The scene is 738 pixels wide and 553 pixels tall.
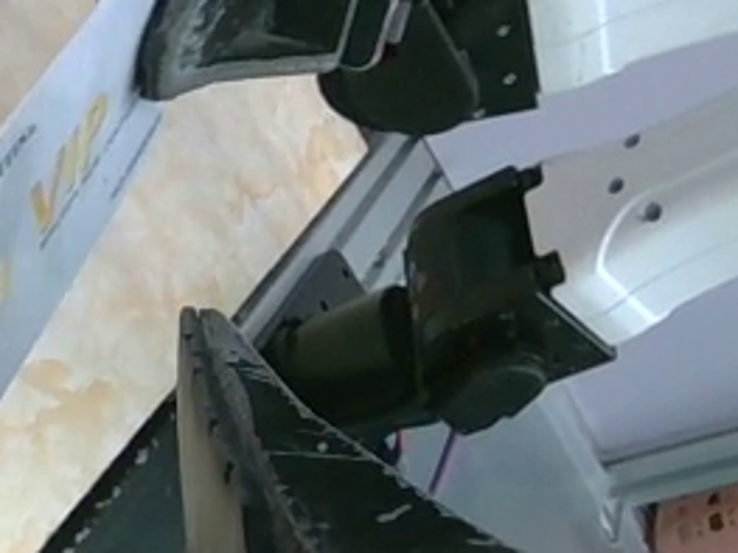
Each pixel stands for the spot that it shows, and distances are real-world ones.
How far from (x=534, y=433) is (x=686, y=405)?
13.9 centimetres

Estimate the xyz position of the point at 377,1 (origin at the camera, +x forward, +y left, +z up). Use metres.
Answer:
(0.259, -0.001, 0.058)

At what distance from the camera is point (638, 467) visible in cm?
92.8

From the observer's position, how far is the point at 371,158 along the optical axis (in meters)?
0.789

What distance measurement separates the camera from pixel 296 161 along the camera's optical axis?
0.697 m

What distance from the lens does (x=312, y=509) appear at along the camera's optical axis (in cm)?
9.1

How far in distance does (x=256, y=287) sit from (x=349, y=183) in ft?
0.509

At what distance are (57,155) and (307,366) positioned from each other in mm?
413

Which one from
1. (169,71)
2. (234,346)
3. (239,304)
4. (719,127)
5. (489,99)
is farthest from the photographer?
(239,304)

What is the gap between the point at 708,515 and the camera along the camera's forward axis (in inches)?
36.77

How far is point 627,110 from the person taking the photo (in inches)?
32.99

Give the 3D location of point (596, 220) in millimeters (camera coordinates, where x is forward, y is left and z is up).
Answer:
(496, -83, 22)

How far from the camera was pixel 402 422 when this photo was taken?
0.565 meters

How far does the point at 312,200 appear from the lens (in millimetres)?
698

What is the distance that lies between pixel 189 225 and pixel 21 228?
0.420 meters

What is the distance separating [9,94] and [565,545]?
0.482 metres

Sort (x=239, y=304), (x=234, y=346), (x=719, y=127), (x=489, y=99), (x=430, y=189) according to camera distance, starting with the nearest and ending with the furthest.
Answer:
(x=234, y=346)
(x=489, y=99)
(x=719, y=127)
(x=239, y=304)
(x=430, y=189)

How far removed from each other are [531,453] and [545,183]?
0.340 meters

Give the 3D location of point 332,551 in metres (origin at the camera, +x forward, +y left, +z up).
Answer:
(0.082, 0.003, -0.018)

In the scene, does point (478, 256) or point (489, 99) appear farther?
point (478, 256)

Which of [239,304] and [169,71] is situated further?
[239,304]

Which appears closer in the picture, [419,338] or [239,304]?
[419,338]

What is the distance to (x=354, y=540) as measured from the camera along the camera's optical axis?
0.086m
